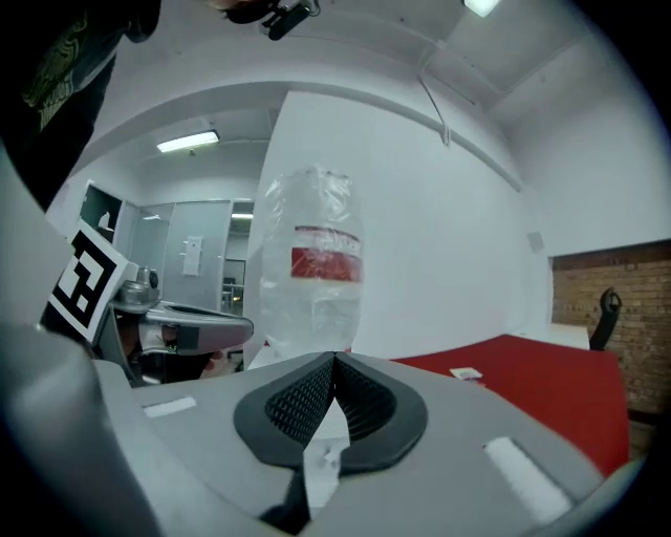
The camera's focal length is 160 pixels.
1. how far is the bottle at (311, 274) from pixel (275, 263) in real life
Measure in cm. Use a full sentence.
The Euclidean distance from pixel (275, 263) to the bottle at (311, 274) measures 7.9 cm.
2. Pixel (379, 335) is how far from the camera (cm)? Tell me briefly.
In camera coordinates, pixel (379, 335) has a depth of 58.9 cm.
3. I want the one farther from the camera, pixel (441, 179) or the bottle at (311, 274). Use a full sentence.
Of pixel (441, 179) and the bottle at (311, 274), the one with the larger depth is pixel (441, 179).
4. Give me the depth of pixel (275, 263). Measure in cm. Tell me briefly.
The depth at pixel (275, 263) is 29.4 cm.
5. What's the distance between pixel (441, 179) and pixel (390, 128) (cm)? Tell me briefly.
Pixel (441, 179) and pixel (390, 128) sit about 39.5 cm from each other.
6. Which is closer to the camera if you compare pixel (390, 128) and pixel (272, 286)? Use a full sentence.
Looking at pixel (390, 128) and pixel (272, 286), what sits nearer the lens is pixel (272, 286).
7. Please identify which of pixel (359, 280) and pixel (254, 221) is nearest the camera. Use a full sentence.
Of the two, pixel (359, 280) and pixel (254, 221), the one nearest the camera is pixel (359, 280).
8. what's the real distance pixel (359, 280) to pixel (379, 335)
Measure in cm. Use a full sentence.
The segment joining pixel (359, 280) and pixel (379, 335) has a length of 37.5 cm.
